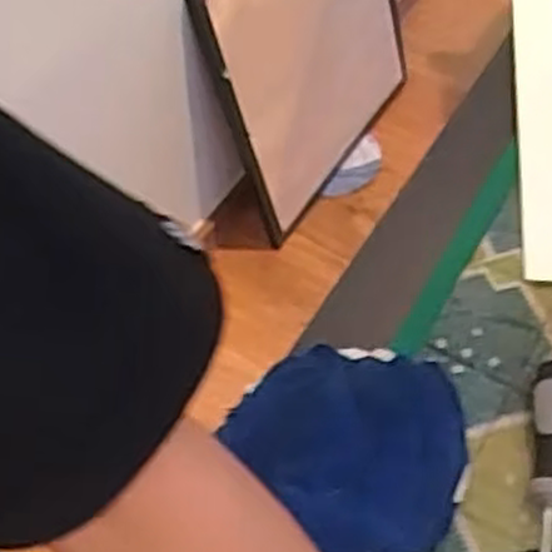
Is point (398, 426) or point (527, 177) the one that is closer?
point (398, 426)

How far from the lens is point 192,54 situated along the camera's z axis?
1.389 meters

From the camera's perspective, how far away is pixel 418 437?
58.2cm

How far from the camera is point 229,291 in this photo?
1622 mm

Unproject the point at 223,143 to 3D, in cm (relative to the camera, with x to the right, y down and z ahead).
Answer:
(-8.6, -21.6, 153.5)

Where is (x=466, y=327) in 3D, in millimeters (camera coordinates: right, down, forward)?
(128, 35, 643)

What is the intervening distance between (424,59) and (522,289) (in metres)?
1.357

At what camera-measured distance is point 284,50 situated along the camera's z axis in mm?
1508

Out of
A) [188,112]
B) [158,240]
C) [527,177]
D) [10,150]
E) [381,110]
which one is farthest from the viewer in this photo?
[381,110]

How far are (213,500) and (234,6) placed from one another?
1127 mm

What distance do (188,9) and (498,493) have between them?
3.035ft

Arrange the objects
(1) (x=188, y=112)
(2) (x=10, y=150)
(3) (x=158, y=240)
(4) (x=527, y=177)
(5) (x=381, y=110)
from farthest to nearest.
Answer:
(5) (x=381, y=110), (1) (x=188, y=112), (4) (x=527, y=177), (3) (x=158, y=240), (2) (x=10, y=150)

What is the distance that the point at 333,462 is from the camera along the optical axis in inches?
22.65

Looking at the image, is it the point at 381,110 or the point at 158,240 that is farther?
the point at 381,110

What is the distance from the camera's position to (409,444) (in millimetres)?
581

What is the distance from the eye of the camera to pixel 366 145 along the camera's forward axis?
1.774 meters

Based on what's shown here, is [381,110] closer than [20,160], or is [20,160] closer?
[20,160]

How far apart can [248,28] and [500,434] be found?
0.949m

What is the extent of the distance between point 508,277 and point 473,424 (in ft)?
0.396

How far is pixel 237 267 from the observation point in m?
1.646

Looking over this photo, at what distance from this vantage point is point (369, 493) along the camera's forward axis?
0.571 metres

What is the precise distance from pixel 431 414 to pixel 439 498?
0.051m

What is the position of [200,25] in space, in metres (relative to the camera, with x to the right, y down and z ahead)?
(-0.107, -0.353, 1.332)
